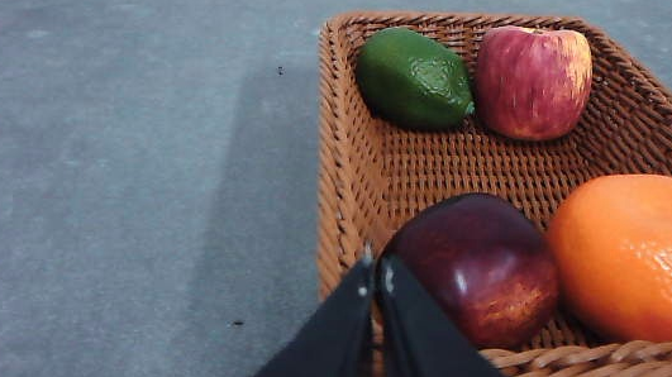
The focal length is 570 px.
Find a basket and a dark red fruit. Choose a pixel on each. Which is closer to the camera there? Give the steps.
Basket: at (339, 152), depth ≈ 25.4 cm
Dark red fruit: at (475, 266), depth ≈ 20.0 cm
Comparison: 20.0 < 25.4
Closer to the camera: dark red fruit
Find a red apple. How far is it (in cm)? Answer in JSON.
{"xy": [532, 81], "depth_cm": 33.3}
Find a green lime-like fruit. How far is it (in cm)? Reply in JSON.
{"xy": [414, 79], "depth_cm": 35.0}
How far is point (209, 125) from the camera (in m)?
0.39
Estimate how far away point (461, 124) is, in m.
0.39
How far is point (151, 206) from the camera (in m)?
0.32
